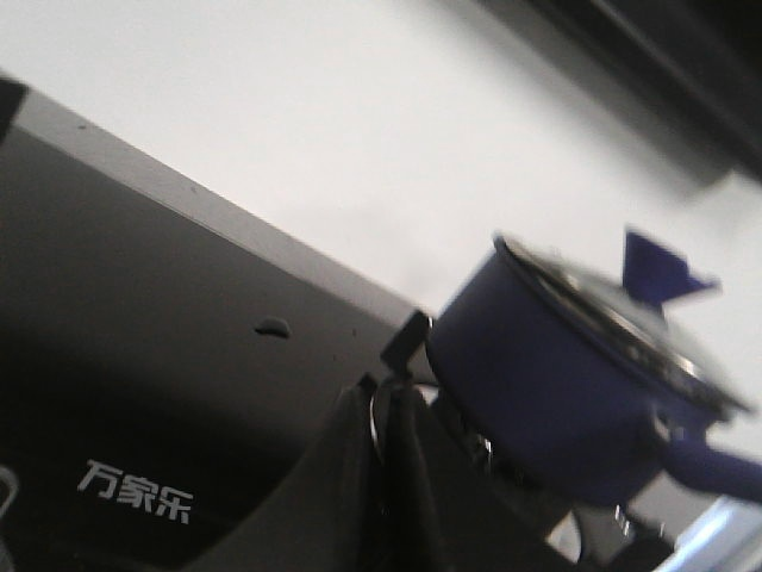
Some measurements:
Prompt: For a person standing where the camera is and facing the same way, which hand, left or right, is nearer to the pot at (548, 383)?
Response: right

Prompt: In an upside-down mirrored copy of this picture, flipped only top to bottom, which half holds the lid: left or right?
Response: right

